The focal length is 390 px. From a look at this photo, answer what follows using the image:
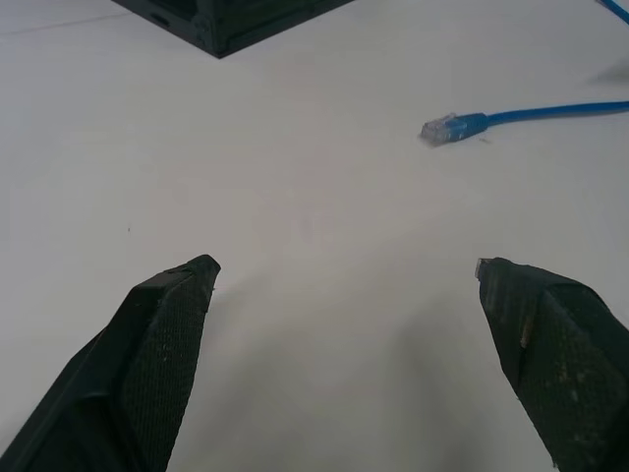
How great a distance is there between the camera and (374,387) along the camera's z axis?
0.12 m

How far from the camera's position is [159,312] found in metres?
0.07

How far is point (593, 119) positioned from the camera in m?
0.23

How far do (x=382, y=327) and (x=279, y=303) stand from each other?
0.121 ft

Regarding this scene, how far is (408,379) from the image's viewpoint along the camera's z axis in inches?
4.78

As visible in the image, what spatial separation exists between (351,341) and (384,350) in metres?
0.01

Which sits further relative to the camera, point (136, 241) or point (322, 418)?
point (136, 241)

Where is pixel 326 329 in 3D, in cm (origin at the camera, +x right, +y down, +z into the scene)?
(0.4, 3.1, 13.2)

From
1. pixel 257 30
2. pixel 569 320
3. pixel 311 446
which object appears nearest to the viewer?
pixel 569 320

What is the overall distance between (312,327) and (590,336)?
8.5 cm

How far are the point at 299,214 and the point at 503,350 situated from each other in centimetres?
10.1

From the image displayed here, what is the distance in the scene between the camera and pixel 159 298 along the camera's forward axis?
0.07 m

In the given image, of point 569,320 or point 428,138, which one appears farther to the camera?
point 428,138

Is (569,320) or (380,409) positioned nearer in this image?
(569,320)

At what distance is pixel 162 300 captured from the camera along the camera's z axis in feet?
0.23

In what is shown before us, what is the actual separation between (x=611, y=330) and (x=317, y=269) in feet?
0.32

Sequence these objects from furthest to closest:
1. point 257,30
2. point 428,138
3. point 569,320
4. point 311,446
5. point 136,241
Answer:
point 257,30
point 428,138
point 136,241
point 311,446
point 569,320

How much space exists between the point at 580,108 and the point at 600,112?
19 millimetres

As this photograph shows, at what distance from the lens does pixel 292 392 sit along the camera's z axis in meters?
0.11

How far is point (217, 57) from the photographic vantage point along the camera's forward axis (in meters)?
0.24

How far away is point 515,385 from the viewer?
3.17 inches

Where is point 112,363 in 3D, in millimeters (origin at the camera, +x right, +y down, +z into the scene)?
(-31, 19, 58)

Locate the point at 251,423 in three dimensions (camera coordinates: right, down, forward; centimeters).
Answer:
(-1.6, 4.7, 9.7)
